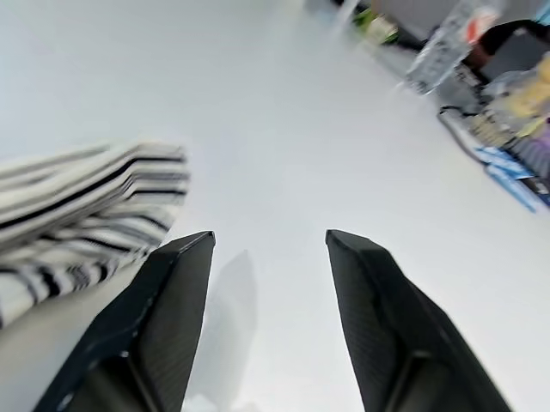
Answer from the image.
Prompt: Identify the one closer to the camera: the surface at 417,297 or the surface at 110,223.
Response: The surface at 417,297

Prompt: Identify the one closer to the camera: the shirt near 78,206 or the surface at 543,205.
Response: The shirt near 78,206

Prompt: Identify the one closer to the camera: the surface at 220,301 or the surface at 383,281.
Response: The surface at 383,281

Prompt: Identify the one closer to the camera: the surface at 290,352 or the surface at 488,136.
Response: The surface at 290,352

